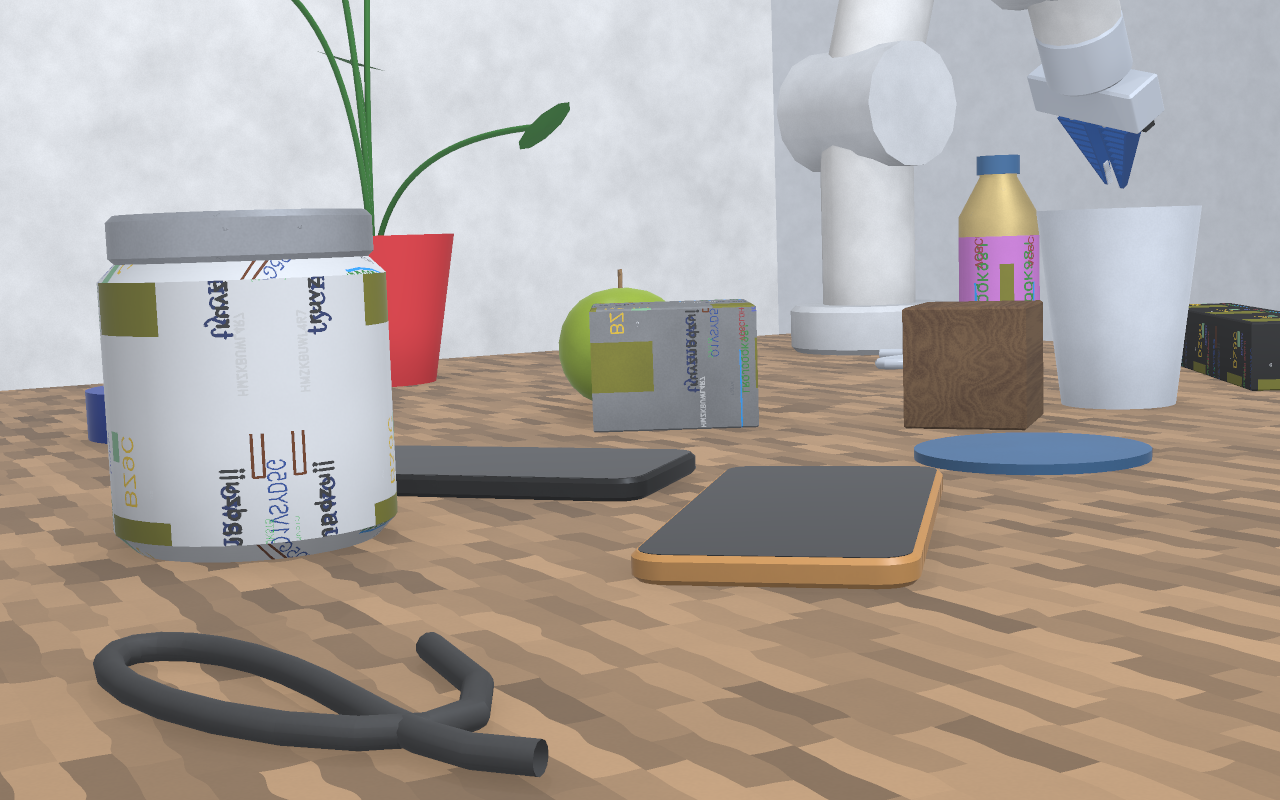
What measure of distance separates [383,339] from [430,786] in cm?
24.3

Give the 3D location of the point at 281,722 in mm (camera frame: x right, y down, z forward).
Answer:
(-66, 59, 291)

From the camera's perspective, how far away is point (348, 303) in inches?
18.61

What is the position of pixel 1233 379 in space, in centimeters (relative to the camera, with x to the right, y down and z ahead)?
(32.4, -1.1, 86.0)

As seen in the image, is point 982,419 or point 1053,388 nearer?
point 982,419

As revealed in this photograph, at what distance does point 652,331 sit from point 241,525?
313mm

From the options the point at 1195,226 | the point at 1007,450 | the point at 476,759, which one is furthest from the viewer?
the point at 1195,226

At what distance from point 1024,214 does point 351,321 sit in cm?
72.0

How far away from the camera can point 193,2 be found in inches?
49.40

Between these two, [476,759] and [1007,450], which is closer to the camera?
[476,759]

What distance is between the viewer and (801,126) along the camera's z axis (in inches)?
46.17

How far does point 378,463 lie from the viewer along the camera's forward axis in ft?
1.601

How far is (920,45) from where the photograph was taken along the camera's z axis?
1138mm

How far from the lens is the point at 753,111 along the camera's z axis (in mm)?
1524

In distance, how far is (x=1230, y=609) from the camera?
1.220 feet

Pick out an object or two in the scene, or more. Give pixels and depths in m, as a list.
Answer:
- cup (1119, 301): 0.756 m
- cube (973, 365): 0.707 m

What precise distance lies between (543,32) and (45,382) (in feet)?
1.718

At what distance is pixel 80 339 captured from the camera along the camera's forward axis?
4.040ft
